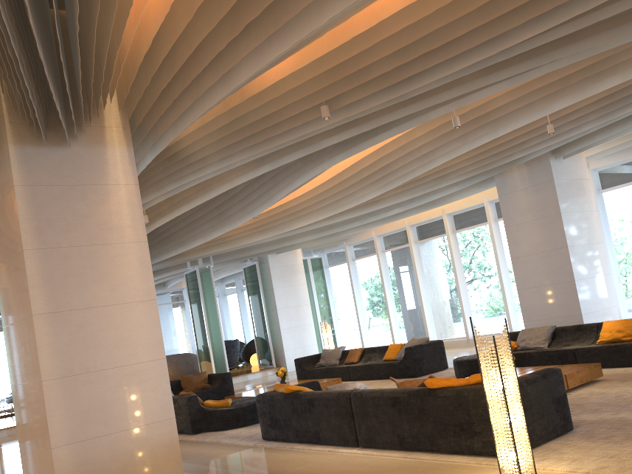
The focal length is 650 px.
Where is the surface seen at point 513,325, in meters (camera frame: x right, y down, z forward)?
(4.80, 2.15, 15.77)

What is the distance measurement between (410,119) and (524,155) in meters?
3.88

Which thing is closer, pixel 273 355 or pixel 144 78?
pixel 144 78

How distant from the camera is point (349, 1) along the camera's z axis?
15.3 ft

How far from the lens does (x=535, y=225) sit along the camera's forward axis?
12.3m

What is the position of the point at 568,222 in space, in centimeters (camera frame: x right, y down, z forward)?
(462, -25, 1197)

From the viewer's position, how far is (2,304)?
7.01 meters

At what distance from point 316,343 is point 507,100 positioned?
12.5 meters

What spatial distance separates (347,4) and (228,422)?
657cm

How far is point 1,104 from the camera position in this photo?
6.40 m

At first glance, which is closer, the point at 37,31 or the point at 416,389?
the point at 37,31

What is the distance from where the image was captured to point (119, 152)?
6998 mm

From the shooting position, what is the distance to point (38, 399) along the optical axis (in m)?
6.17

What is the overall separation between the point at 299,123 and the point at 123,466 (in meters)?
4.10

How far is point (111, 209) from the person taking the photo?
681 cm

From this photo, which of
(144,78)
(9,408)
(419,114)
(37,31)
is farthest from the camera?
(9,408)

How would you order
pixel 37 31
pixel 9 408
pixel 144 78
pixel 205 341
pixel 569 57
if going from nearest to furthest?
pixel 37 31 < pixel 144 78 < pixel 569 57 < pixel 205 341 < pixel 9 408

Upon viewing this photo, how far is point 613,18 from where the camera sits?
626 cm

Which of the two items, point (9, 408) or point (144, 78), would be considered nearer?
point (144, 78)

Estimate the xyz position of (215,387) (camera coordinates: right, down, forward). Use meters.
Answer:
(-2.14, 3.21, 13.82)

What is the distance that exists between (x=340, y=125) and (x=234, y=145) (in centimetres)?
133

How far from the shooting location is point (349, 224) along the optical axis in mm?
16631

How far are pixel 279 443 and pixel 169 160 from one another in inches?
156
